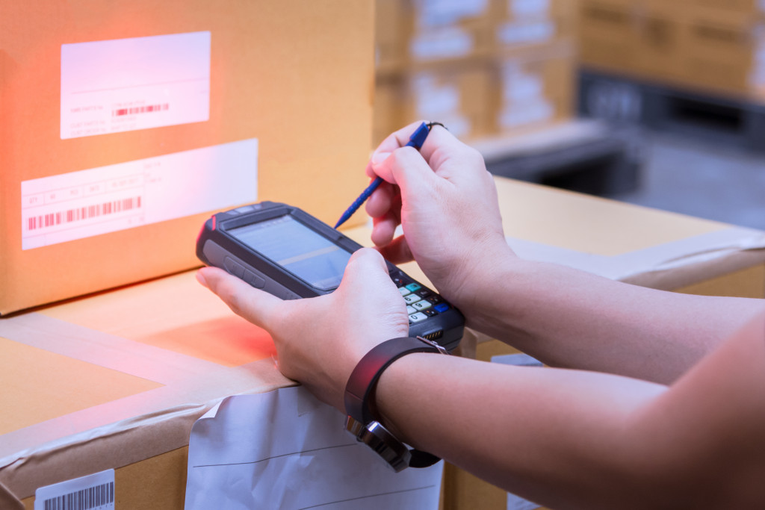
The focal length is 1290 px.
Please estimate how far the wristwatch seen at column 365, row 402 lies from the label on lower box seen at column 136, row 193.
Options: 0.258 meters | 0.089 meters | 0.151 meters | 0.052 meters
0.258 meters

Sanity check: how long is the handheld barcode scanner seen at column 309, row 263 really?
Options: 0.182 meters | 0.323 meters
0.182 meters

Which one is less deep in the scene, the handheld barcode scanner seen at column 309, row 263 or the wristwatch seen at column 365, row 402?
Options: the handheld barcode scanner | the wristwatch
the wristwatch

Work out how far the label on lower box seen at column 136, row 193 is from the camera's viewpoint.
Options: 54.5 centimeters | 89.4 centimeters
89.4 centimeters

